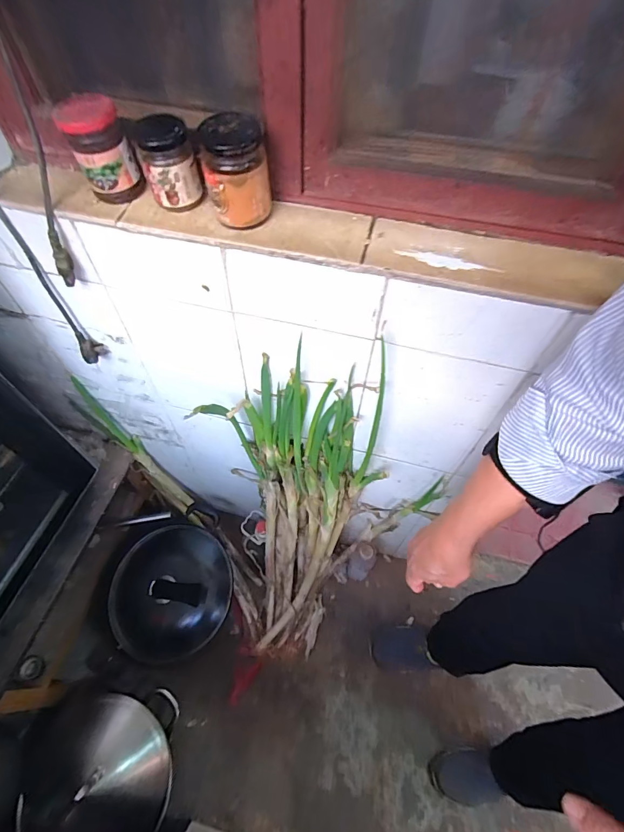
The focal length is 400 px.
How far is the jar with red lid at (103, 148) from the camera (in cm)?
46.5
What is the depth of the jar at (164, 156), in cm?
45.9
